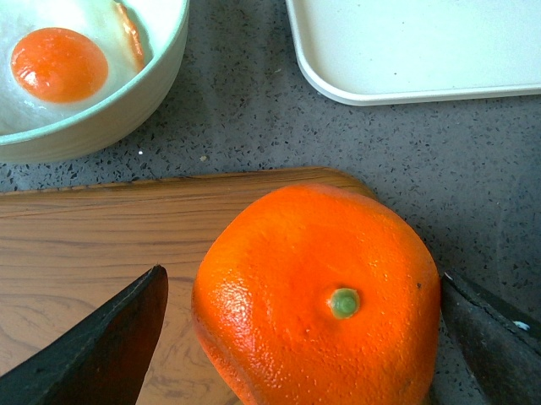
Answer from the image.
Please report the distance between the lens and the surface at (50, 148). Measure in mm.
approx. 117 millimeters
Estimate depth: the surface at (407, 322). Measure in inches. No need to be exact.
approx. 3 inches
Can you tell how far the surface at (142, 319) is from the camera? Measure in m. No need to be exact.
approx. 0.08 meters
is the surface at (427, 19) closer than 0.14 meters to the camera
no
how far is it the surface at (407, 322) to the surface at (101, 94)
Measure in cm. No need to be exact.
approx. 16 centimeters
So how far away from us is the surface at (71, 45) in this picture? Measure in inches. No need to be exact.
approx. 6 inches
